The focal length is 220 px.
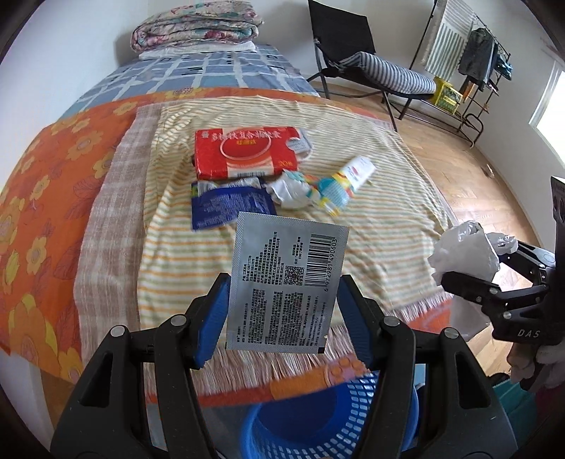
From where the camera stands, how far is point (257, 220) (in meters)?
0.106

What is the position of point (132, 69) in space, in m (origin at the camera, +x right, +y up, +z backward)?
(-0.734, 0.745, -0.661)

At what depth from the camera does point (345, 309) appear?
101 millimetres

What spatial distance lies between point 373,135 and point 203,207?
1.382 ft

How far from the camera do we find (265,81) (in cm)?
61.7

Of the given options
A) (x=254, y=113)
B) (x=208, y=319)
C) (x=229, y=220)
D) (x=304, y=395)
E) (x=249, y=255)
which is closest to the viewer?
(x=208, y=319)

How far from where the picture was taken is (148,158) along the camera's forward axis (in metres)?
0.280

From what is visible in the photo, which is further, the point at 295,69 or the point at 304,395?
the point at 295,69

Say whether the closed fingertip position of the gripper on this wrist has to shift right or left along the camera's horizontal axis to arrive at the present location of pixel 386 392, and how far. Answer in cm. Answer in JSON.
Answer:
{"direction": "right", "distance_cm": 2.8}

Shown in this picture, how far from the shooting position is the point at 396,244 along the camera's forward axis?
0.906 ft

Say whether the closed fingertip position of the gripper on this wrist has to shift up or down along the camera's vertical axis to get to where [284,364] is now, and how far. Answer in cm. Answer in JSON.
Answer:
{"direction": "down", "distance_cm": 9.8}

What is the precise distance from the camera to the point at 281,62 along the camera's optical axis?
847 millimetres

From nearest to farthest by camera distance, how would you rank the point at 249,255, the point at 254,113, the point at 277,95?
the point at 249,255
the point at 254,113
the point at 277,95

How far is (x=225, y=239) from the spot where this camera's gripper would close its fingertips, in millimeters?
118

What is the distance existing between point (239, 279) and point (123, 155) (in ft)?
1.070

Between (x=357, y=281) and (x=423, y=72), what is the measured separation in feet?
6.720

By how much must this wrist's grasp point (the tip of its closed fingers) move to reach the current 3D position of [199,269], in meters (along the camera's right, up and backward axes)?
(-0.084, -0.012, -0.073)

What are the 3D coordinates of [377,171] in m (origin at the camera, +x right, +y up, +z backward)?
(0.174, 0.096, -0.370)

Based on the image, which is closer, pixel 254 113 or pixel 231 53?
pixel 254 113

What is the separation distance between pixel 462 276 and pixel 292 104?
1.529 ft

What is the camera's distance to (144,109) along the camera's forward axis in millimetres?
351

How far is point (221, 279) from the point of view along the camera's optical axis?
4.11 inches

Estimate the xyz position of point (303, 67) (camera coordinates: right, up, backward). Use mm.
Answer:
(165, 1300, -1476)

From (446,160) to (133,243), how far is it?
185.8cm

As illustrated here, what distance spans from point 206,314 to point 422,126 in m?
2.171

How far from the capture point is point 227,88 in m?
0.491

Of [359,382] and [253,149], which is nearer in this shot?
[359,382]
